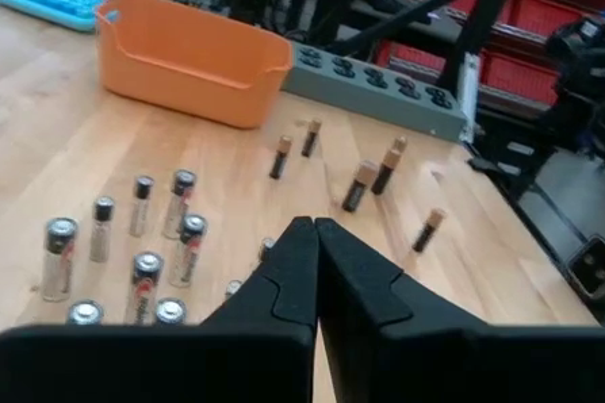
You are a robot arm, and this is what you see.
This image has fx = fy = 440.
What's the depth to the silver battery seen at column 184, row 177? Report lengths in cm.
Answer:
About 28.8 cm
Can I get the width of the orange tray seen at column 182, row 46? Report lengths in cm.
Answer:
About 18.4 cm
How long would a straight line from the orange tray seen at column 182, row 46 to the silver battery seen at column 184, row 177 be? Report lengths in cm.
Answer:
About 31.0 cm
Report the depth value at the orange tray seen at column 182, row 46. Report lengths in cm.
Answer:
About 54.9 cm
